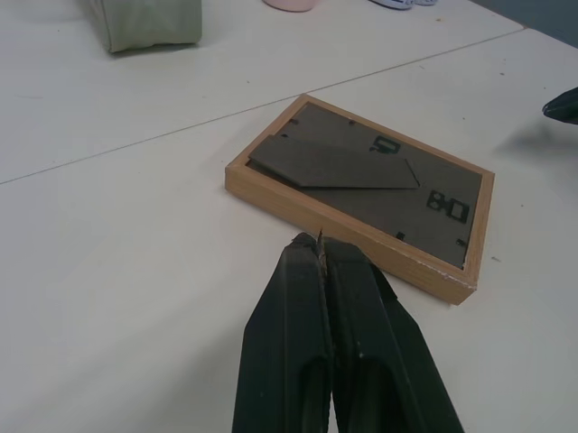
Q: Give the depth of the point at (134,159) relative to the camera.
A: approx. 24.4 cm
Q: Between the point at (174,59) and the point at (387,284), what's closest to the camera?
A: the point at (387,284)
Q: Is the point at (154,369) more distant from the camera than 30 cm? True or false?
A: false
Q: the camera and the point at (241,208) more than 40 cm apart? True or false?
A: false
